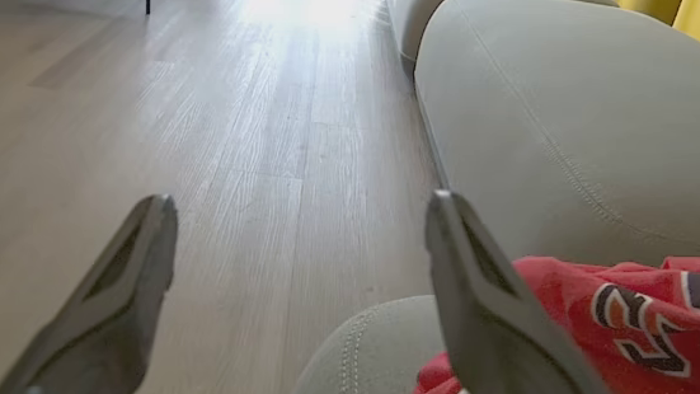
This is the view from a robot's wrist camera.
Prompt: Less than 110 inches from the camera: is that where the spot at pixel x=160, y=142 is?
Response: yes

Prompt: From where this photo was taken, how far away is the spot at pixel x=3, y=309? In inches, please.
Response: 35.3 inches

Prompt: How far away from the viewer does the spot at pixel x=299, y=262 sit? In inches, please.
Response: 43.1 inches

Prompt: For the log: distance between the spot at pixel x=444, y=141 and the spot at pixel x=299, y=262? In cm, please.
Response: 37.7 centimeters

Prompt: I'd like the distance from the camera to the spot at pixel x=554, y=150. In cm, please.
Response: 79.3 centimeters

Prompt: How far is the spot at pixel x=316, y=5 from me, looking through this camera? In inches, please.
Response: 106.9 inches

